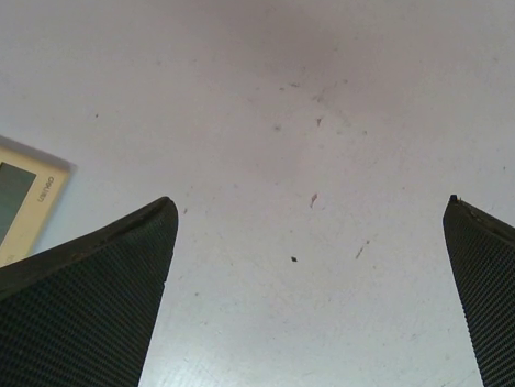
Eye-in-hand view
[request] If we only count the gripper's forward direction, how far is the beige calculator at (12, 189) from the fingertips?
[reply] 0.081 metres in the pointing direction.
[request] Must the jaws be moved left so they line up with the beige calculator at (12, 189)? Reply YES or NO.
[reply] YES
